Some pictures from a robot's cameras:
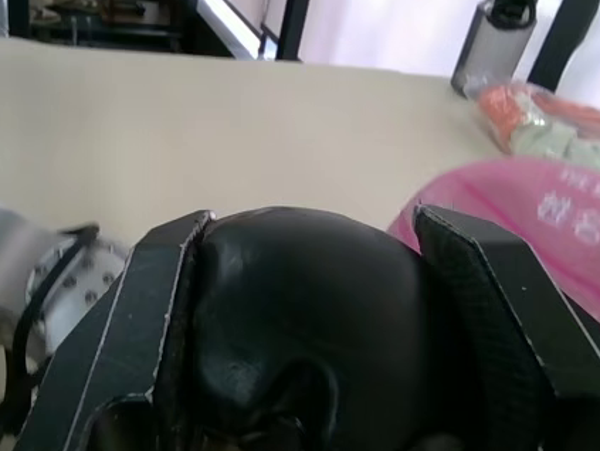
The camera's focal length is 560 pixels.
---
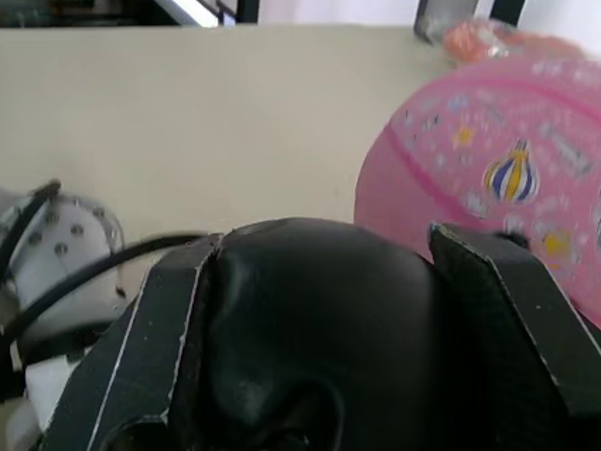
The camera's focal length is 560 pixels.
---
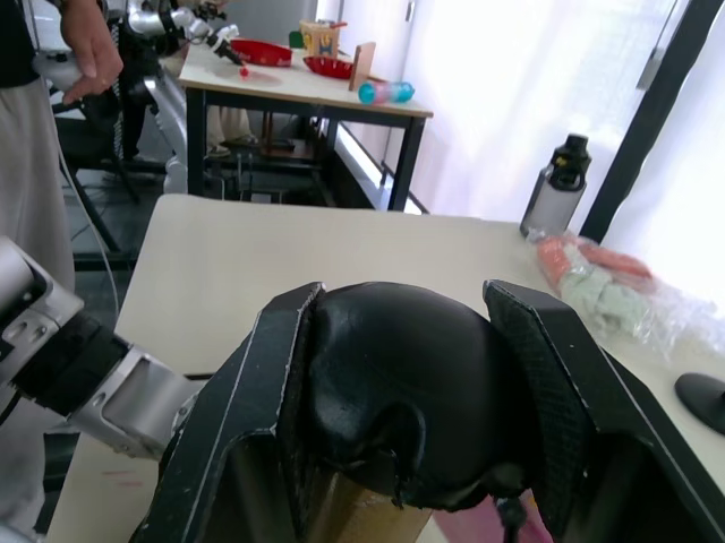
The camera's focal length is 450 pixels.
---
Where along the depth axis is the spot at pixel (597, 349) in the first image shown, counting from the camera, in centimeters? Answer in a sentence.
It's roughly 6.4 centimeters from the lens.
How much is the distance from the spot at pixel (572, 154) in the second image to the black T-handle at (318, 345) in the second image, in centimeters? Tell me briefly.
About 18.6 centimeters apart.
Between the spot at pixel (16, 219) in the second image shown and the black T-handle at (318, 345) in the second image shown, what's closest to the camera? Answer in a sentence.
Pretty sure it's the black T-handle at (318, 345) in the second image shown.
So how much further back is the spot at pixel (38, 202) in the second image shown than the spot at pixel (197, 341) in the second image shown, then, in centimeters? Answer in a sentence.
I'd say 16.4 centimeters.
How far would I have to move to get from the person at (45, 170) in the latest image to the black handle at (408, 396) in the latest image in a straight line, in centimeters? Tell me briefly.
Just about 85.4 centimeters.
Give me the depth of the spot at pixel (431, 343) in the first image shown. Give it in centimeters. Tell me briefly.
Around 7.1 centimeters.
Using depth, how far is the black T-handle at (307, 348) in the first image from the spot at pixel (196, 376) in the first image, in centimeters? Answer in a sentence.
My estimate is 1.4 centimeters.
